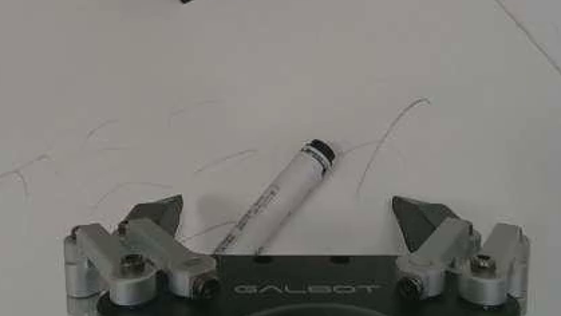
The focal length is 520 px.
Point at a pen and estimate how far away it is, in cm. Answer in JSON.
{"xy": [276, 196], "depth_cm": 22.4}
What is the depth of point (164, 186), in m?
0.237
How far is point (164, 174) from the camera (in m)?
0.240
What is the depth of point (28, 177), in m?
0.248
